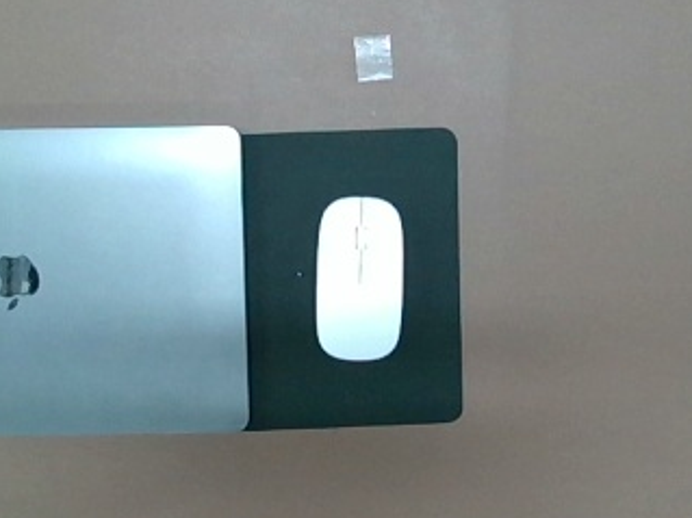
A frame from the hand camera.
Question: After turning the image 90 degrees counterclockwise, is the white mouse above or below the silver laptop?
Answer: above

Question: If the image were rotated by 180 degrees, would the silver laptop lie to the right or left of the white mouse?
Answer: right

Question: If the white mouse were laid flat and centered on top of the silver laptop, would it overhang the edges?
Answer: no

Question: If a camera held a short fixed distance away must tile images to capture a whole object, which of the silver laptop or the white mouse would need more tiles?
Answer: the silver laptop

